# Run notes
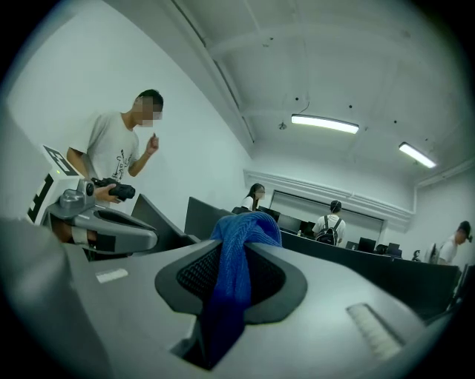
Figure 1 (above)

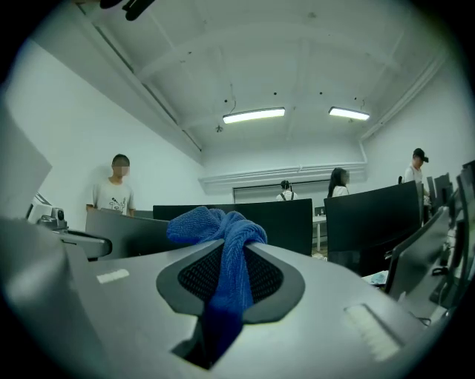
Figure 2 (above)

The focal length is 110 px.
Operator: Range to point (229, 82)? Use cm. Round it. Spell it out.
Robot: one hundred seventy-two centimetres
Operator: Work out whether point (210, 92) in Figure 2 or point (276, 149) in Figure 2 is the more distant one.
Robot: point (276, 149) in Figure 2
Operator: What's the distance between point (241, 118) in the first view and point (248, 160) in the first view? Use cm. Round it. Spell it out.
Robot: one hundred twenty centimetres
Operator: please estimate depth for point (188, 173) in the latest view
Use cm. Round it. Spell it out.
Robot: two hundred sixty-seven centimetres
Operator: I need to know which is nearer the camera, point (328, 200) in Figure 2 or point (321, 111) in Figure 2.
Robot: point (328, 200) in Figure 2
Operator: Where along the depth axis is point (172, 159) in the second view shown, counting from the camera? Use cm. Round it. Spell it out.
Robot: two hundred fourteen centimetres
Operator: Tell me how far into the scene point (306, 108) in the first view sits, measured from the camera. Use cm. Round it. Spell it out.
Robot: one hundred seventy-five centimetres
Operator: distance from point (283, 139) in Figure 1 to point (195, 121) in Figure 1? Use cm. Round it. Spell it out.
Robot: two hundred sixty centimetres
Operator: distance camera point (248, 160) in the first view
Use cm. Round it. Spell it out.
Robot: three hundred twenty-eight centimetres
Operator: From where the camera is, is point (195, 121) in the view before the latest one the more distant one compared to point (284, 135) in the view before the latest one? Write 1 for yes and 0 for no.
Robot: 0
